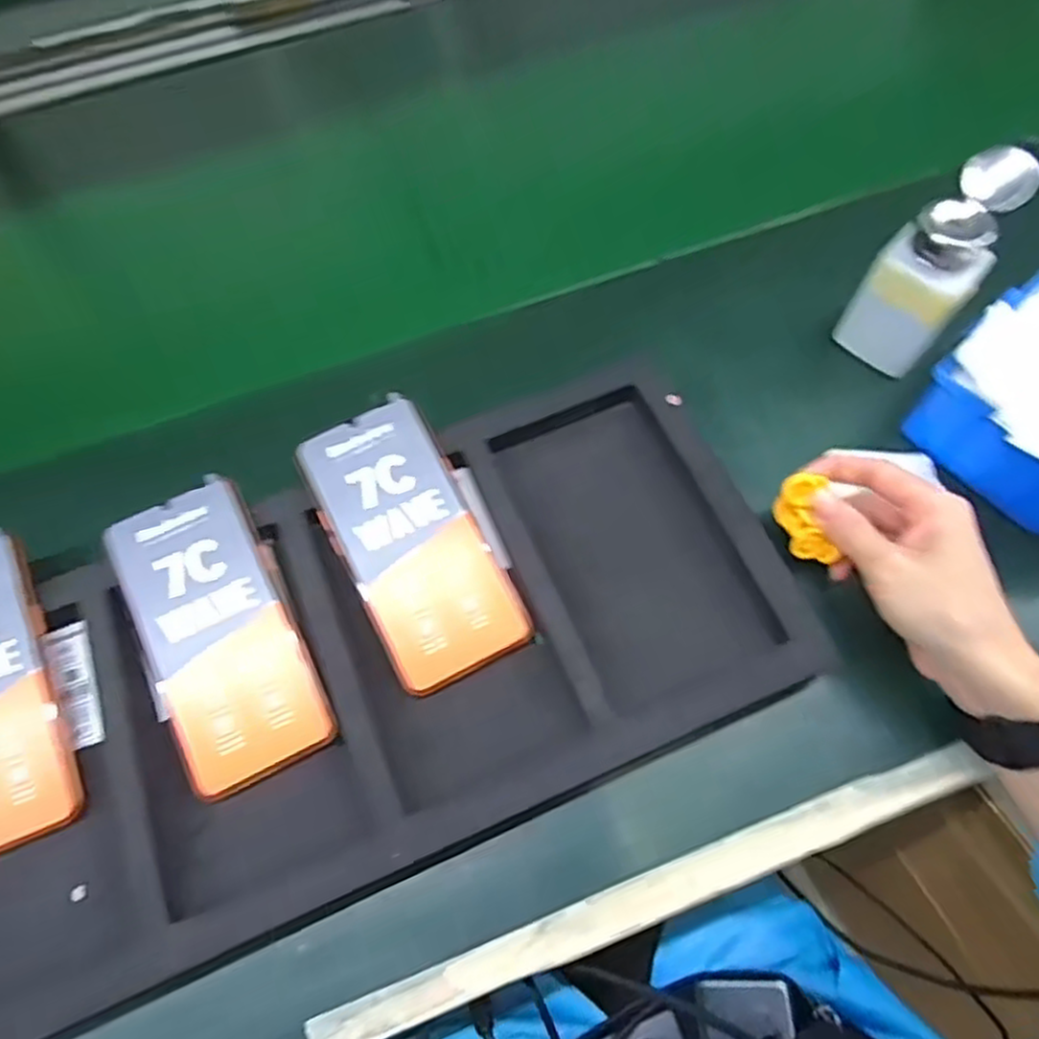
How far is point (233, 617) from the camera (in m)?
0.395
